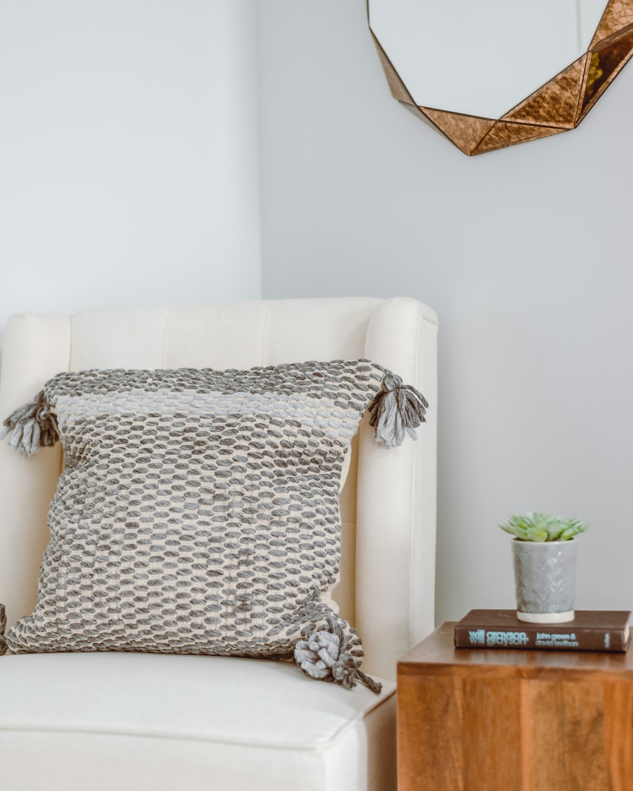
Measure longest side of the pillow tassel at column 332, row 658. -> 0.11 meters
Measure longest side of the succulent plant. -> 0.11 meters
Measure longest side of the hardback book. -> 0.20 meters
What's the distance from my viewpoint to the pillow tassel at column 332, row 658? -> 1.50 meters
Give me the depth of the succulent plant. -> 1.50 meters
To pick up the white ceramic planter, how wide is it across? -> 0.07 meters
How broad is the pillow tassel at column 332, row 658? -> 0.06 meters
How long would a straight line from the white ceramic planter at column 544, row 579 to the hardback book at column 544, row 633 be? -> 0.07 meters
